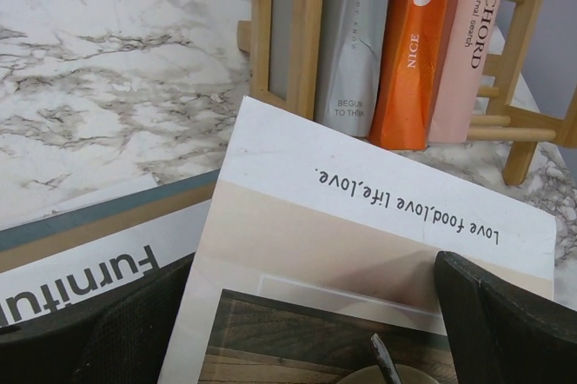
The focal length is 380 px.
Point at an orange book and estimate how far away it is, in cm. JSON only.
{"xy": [415, 69], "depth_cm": 25.5}
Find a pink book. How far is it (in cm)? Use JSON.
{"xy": [474, 19], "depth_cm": 26.6}
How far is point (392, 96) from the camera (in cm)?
25.4
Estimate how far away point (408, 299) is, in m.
0.146
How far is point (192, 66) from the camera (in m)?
0.396
